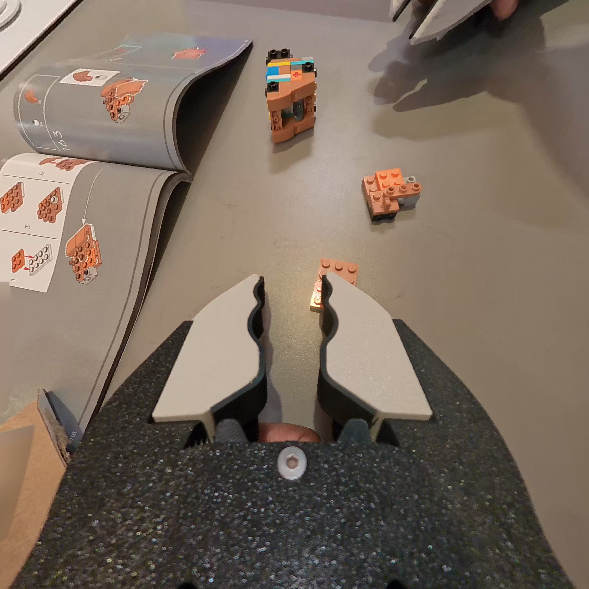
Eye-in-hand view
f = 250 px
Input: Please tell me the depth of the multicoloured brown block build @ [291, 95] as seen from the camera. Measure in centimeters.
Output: It's 16.7 centimeters away.
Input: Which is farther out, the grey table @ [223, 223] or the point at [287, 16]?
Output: Looks like the point at [287, 16].
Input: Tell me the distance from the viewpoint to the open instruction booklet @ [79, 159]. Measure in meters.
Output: About 0.182 meters from the camera.
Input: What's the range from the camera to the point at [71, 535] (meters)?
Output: 0.044 meters, roughly.
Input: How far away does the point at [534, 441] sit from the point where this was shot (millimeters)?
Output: It's 124 millimeters away.
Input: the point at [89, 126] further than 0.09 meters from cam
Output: Yes.
